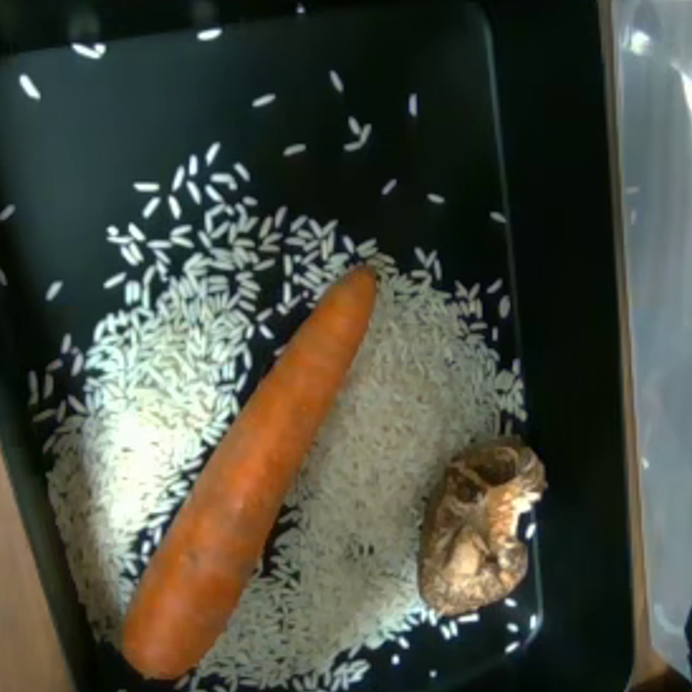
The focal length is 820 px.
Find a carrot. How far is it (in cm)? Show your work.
Location: (190, 587)
Opposite edges: (146, 676), (347, 274)
Span in the image = sqrt((347 - 146)^2 + (676 - 274)^2) = 449 px
Real span: about 13.2 cm
Depth = focal length * real span / span in the image = 820 * 13.2 / 449 = 24.1 cm
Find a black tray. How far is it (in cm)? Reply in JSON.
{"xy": [455, 21], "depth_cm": 25.8}
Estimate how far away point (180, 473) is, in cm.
25.0
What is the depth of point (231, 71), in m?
0.23
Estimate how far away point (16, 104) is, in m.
0.21
